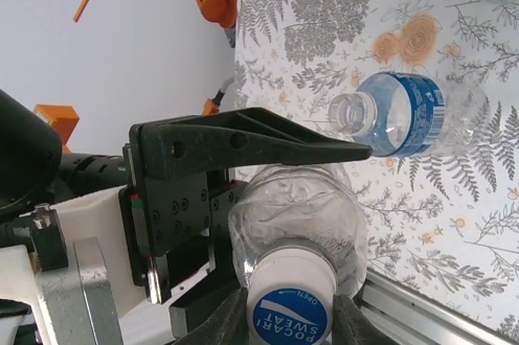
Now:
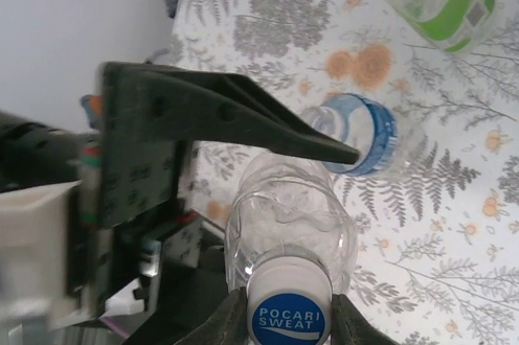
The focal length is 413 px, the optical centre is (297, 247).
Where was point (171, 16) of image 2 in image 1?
[232, 45]
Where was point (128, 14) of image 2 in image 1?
[195, 54]
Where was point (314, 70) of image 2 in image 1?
[362, 59]
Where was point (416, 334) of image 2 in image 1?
[512, 317]
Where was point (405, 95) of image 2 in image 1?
[457, 60]
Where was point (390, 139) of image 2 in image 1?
[436, 109]
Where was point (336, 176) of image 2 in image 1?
[400, 161]
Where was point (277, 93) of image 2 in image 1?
[331, 92]
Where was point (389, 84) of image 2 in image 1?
[439, 52]
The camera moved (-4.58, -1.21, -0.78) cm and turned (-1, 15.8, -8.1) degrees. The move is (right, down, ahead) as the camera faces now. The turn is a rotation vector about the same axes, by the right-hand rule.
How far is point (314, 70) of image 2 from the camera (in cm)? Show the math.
In image 1: (362, 59)
Lens distortion: small
Corrected for the turn = (362, 59) rotated by (1, -15.8, 8.1) degrees = (274, 56)
Disparity in x = 274 − 314 = -40 px
Pixels from centre = 274 − 297 = -23 px
Depth = (focal length × move right − pixels from centre × move ahead) / disparity = (413 × (-4.58) − (-23) × (-0.78)) / (-40) = (-1891.54 − 17.94) / (-40) = -1909.48 / (-40) = 47.7 cm
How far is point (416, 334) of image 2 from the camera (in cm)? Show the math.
In image 1: (512, 317)
Lens distortion: small
Corrected for the turn = (512, 317) rotated by (1, -15.8, 8.1) degrees = (372, 323)
Disparity in x = 372 − 416 = -44 px
Pixels from centre = 372 − 297 = 75 px
Depth = (focal length × move right − pixels from centre × move ahead) / disparity = (413 × (-4.58) − 75 × (-0.78)) / (-44) = (-1891.54 − (-58.5)) / (-44) = -1833.04 / (-44) = 41.7 cm
